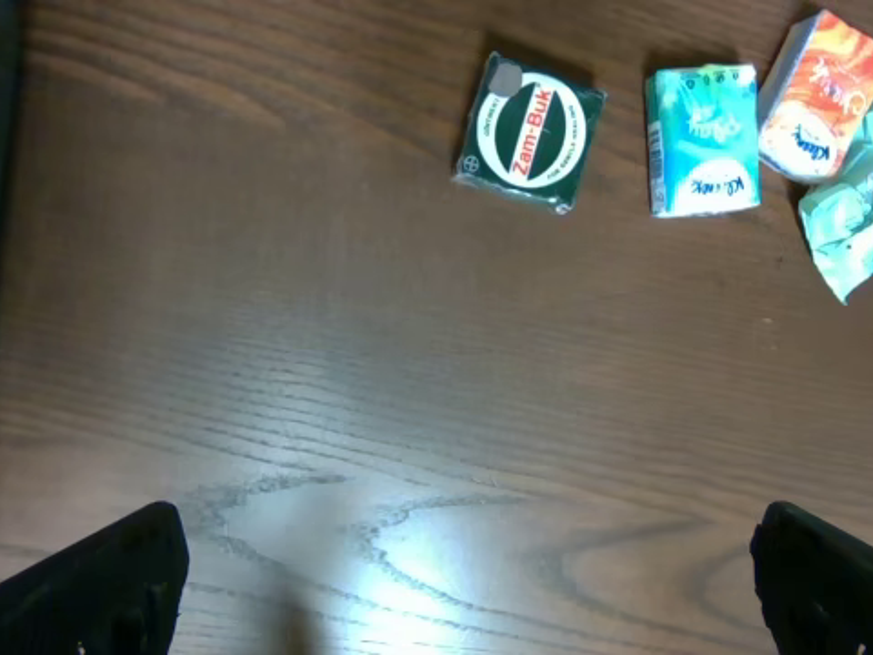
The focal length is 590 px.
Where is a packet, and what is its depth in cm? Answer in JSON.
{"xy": [701, 99], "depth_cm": 29.8}
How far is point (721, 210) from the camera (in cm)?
30.7
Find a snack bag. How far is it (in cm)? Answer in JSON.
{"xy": [833, 64], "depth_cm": 30.3}
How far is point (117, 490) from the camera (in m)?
0.32
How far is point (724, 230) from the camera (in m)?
0.34
